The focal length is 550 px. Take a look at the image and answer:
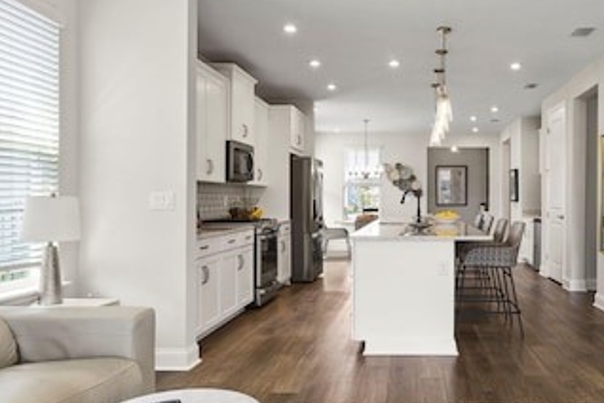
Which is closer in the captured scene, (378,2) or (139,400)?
(139,400)

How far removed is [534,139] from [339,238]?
4.06 meters

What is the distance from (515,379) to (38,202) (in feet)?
9.67

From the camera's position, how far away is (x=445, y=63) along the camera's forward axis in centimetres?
596

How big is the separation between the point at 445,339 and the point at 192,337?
1.83m

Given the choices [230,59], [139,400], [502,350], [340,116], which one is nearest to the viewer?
[139,400]

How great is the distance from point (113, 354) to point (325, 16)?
10.2 ft

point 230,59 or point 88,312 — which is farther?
point 230,59

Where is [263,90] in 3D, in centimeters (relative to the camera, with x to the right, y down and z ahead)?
(-46, -152, 782)

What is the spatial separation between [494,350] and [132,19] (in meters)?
3.55

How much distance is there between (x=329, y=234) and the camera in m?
9.83

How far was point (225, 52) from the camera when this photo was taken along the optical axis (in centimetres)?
596

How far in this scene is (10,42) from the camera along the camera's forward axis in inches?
140

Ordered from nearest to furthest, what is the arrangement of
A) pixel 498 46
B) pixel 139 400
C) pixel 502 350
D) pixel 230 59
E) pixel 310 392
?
1. pixel 139 400
2. pixel 310 392
3. pixel 502 350
4. pixel 498 46
5. pixel 230 59

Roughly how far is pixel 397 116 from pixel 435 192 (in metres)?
2.96

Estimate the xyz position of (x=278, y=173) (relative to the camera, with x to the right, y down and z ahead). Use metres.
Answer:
(-0.25, -0.36, 7.49)

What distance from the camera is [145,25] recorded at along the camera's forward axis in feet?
13.3

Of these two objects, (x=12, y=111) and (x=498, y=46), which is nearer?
(x=12, y=111)

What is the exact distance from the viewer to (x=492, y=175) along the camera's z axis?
11.7 m

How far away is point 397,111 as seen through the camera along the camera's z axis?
9.17 m

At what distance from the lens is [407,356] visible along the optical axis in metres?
4.01

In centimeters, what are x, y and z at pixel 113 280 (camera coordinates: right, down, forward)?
(-125, 55, 410)

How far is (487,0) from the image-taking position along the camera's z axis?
13.2 feet
